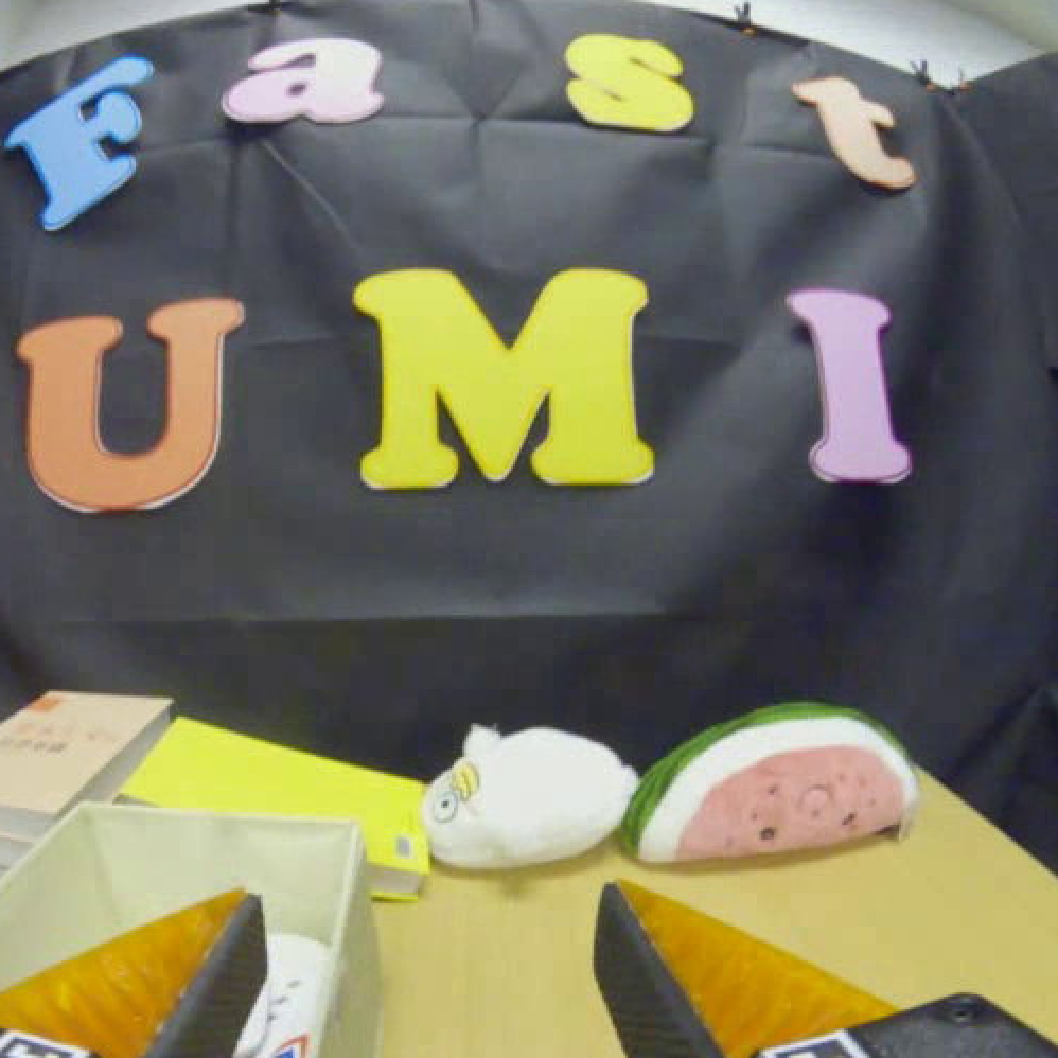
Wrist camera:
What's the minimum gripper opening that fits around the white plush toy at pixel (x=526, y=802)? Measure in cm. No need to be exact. The estimated width of the white plush toy at pixel (x=526, y=802) is 18 centimetres.
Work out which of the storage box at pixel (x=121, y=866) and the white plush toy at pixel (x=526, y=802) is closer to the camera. In this photo, of the storage box at pixel (x=121, y=866) and the white plush toy at pixel (x=526, y=802), the one closer to the camera is the storage box.
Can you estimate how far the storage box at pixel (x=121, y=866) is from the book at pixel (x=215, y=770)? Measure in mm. A straight line from the book at pixel (x=215, y=770) to the storage box at pixel (x=121, y=866) would be 168 millimetres long.
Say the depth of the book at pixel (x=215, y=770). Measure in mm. From the lens, the book at pixel (x=215, y=770) is about 552 millimetres away.
